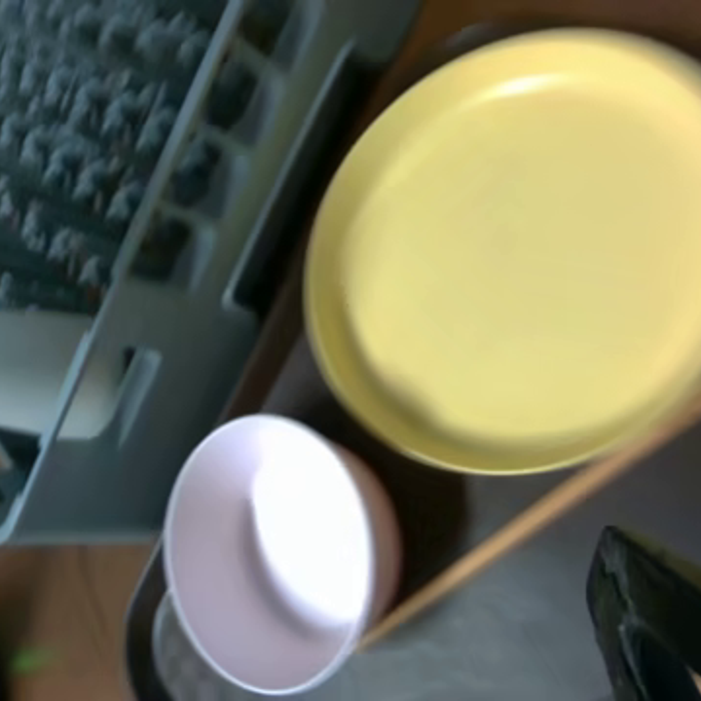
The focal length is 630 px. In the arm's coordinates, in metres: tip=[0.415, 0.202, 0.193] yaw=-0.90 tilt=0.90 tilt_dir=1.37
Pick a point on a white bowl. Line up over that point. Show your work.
White bowl: pixel (281, 561)
Going straight down, the gripper lands at: (588, 523)
Offset right in the image ≈ -0.148 m
Offset up in the image ≈ -0.026 m
Image right, in the arm's axes = (cos(yaw), sin(yaw)) = (cos(-0.90), sin(-0.90)) = (0.622, -0.783)
Image up, in the arm's axes = (-sin(yaw), cos(yaw)) = (0.783, 0.622)
Move = offset right × image right + offset up × image up = -0.148 × (0.622, -0.783) + (-0.026) × (0.783, 0.622) = (-0.112, 0.100) m
Goal = tip + move = (0.415, 0.202) + (-0.112, 0.100) = (0.303, 0.302) m
Length of the move = √((-0.112)² + 0.100²) = 0.150 m
Lined up before the move (within 0.02 m)? 0.150 ≥ 0.02, so no
